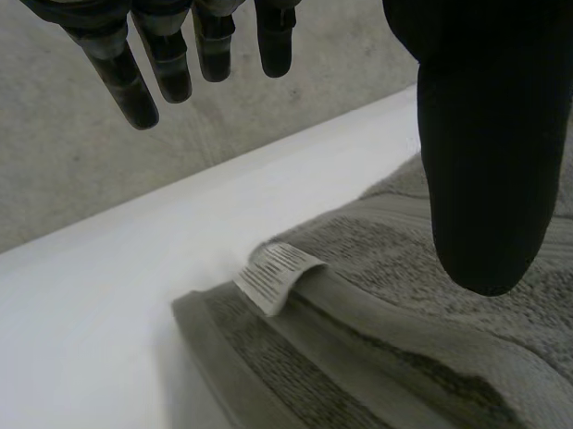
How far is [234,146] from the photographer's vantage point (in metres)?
0.711

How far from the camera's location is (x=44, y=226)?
1.988ft

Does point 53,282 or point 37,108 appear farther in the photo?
point 37,108

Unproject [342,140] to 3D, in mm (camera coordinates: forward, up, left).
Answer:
(643, 132, -98)

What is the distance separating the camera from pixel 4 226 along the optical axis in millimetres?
582

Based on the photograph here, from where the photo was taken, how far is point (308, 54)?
73.1 cm

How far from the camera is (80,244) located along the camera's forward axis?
48.5cm

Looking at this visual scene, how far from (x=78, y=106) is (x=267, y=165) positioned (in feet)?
1.056

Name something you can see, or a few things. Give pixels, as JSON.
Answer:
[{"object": "small white label", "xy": [278, 274]}]

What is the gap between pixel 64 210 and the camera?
0.612 m

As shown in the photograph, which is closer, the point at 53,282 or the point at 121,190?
the point at 53,282

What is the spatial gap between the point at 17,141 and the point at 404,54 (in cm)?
78.5

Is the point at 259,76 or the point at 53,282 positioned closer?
the point at 53,282

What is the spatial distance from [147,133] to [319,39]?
39.0cm

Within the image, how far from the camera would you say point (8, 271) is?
47.9 cm

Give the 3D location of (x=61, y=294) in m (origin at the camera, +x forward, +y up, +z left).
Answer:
(0.354, -0.078, 0.220)

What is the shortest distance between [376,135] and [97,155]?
47.7 cm

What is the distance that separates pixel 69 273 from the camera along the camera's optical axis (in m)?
0.398
